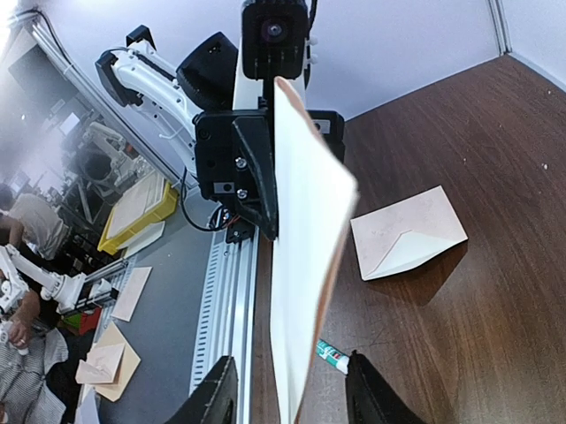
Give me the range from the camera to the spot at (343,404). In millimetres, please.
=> Roughly 310 mm.
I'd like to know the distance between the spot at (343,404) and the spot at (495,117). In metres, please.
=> ~0.544 m
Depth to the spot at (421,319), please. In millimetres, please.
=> It's 331 mm away.
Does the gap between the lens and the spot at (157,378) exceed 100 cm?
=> No.
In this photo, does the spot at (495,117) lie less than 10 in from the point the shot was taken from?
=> No.
